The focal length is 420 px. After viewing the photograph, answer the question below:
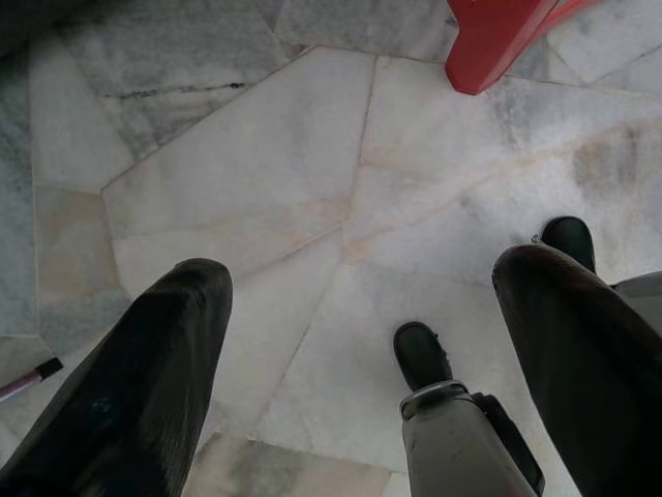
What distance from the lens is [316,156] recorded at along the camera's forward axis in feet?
2.086

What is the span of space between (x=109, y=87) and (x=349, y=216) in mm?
424

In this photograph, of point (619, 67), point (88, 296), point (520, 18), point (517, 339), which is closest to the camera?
point (517, 339)

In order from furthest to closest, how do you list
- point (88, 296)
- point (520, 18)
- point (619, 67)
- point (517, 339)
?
point (88, 296) > point (619, 67) > point (520, 18) > point (517, 339)

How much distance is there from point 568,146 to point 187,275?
2.173 feet

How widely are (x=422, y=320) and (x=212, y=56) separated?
0.511m

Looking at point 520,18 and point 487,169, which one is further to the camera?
point 487,169

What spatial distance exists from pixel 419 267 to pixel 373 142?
0.653 feet

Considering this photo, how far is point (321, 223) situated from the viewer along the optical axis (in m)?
0.640

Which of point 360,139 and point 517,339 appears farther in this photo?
point 360,139

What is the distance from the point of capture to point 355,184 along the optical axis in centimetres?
63.4

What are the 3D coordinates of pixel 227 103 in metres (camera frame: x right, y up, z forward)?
(-0.164, 0.222, 0.640)

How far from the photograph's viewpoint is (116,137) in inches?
25.80

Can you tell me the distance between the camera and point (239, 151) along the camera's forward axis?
64.4 cm

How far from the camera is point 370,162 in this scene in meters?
0.631

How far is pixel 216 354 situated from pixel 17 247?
29.79 inches

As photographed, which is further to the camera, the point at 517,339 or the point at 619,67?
the point at 619,67

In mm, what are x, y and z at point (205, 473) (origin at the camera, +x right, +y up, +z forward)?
(-207, -359, 672)

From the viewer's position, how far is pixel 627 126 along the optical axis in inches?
23.85

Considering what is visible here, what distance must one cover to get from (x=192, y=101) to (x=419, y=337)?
0.492 metres

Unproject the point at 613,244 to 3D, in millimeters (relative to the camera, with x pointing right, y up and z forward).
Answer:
(409, 7, 615)

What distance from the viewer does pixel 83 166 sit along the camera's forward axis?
66.1 cm

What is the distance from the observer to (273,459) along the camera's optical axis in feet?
2.173
